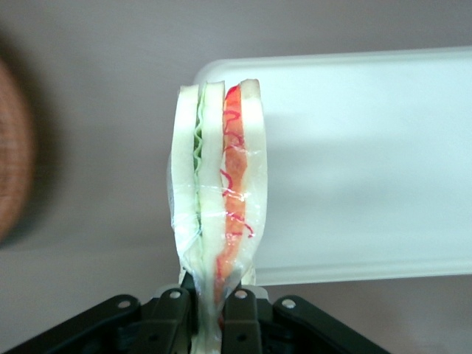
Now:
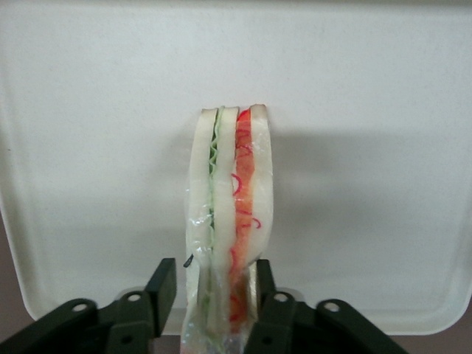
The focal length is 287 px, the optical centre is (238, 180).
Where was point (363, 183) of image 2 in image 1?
[438, 166]
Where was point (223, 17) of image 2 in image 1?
[351, 68]
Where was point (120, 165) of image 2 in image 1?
[279, 165]
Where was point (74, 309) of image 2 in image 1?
on the gripper
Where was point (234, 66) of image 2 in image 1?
[356, 97]
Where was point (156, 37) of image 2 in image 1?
[309, 83]
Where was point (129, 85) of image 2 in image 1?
[289, 113]
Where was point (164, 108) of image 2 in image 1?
[310, 125]
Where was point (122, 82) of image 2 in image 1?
[285, 112]
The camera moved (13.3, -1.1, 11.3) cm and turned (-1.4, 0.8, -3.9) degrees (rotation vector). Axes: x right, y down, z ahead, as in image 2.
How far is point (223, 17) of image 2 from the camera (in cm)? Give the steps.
Same point in image 1: (351, 68)
Lens distortion: small
Corrected for the turn = (351, 68) rotated by (1.4, -0.8, 3.9) degrees = (355, 68)
Parallax in x = 355 - 223 = 132 px
Pixels from centre = 355 - 238 = 117 px
Depth = (focal length · move right - pixels from centre · move ahead) / parallax = (287 · 13.3 - 117 · 11.3) / 132 = (3817.1 - 1322.1) / 132 = 2495 / 132 = 18.9 cm
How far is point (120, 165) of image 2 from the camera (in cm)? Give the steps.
Same point in image 1: (279, 165)
Lens distortion: small
Corrected for the turn = (279, 165) rotated by (1.4, -0.8, 3.9) degrees = (276, 161)
Parallax in x = 276 - 120 = 156 px
Pixels from centre = 276 - 238 = 38 px
Depth = (focal length · move right - pixels from centre · move ahead) / parallax = (287 · 13.3 - 38 · 11.3) / 156 = (3817.1 - 429.4) / 156 = 3387.7 / 156 = 21.7 cm
